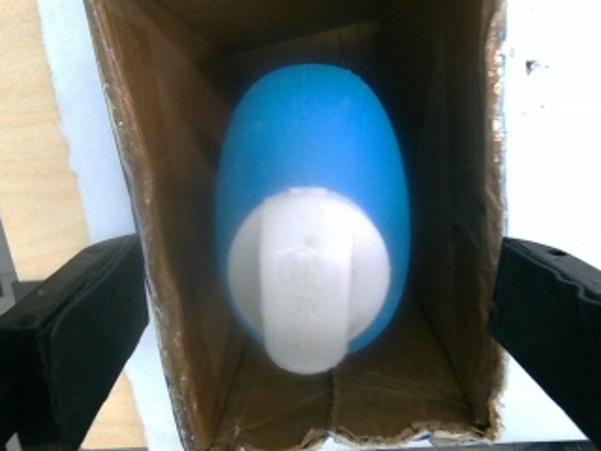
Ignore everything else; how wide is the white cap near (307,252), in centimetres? 3 cm.
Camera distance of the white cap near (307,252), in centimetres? 8 cm.
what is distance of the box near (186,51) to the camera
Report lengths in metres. 0.16 m.
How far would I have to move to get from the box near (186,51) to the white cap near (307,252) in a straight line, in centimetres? 12 cm.
